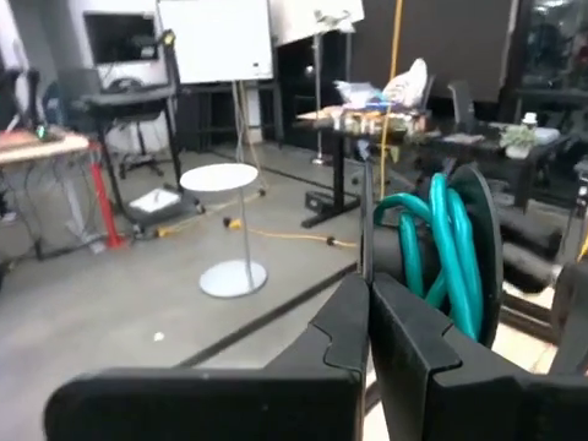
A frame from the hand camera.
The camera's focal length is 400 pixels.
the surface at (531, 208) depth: 320 centimeters
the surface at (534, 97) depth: 314 centimeters
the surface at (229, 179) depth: 206 centimeters
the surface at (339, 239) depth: 281 centimeters
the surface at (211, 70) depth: 437 centimeters
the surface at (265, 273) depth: 240 centimeters
